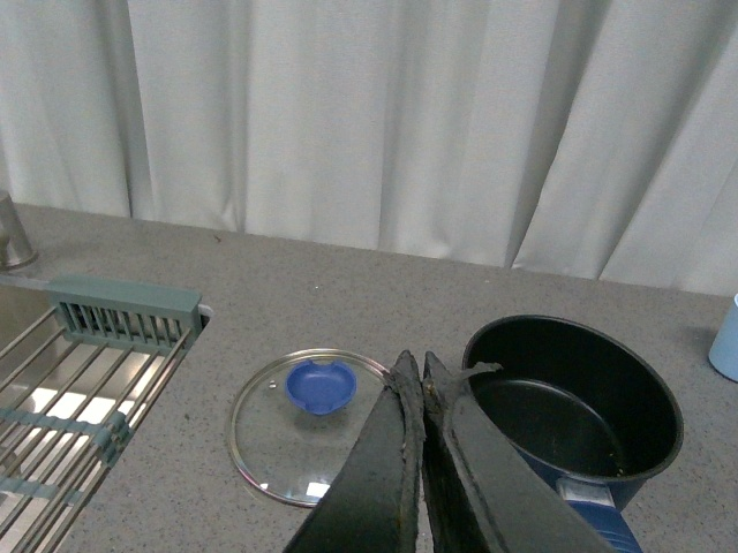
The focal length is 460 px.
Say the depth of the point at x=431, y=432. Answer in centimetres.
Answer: Approx. 8.3 cm.
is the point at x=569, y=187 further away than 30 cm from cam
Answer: Yes.
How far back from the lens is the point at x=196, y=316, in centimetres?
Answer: Approx. 55.7 cm.
